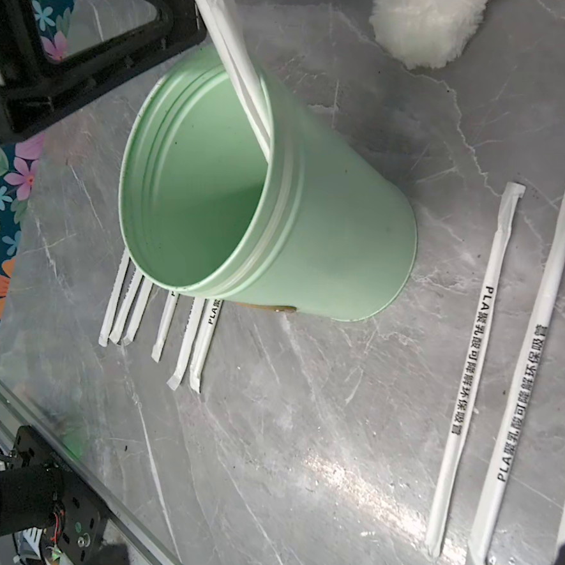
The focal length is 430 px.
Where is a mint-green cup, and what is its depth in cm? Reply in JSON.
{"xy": [297, 231], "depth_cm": 19.0}
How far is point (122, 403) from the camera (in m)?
0.460
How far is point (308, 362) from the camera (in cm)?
33.9
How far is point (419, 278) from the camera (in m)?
0.297
